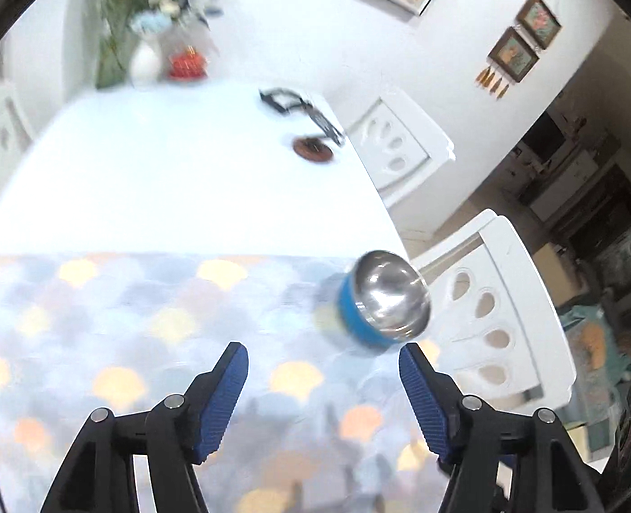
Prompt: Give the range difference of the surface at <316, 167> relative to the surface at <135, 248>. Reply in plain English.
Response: 24.7 cm, approximately.

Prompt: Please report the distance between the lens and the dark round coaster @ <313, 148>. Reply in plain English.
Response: About 56.9 cm.

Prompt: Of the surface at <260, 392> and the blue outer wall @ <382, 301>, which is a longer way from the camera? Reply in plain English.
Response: The blue outer wall @ <382, 301> is further away.

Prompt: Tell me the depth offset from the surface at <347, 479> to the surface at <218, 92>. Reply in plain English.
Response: Roughly 39.3 cm farther from the camera.

